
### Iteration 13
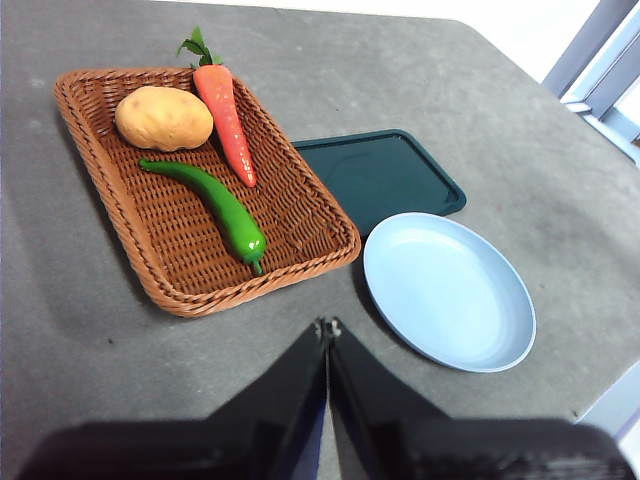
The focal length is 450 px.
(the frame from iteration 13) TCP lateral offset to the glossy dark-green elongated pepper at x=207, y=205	Left 12.0 centimeters.
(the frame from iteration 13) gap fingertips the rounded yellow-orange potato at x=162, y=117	38.1 centimeters.

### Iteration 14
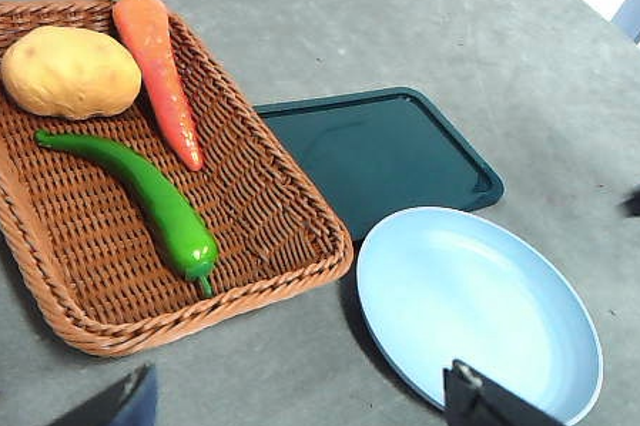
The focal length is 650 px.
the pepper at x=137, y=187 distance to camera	42.7 centimeters.

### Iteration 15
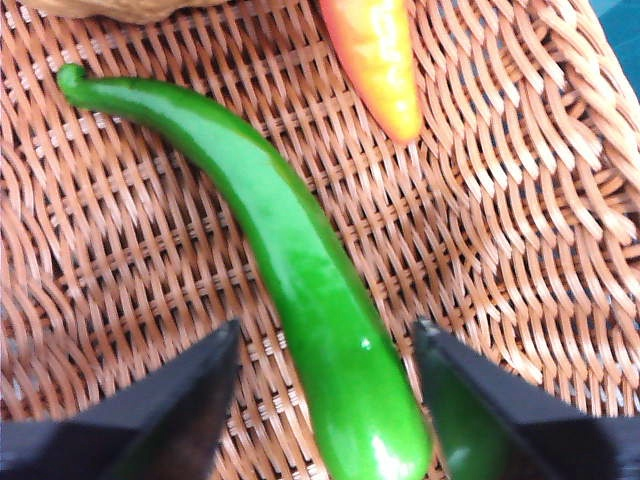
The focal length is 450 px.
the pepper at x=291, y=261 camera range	12.6 centimeters.
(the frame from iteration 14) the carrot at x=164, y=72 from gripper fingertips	39.6 centimeters.
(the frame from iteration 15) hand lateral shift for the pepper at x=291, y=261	Left 1.0 centimeters.
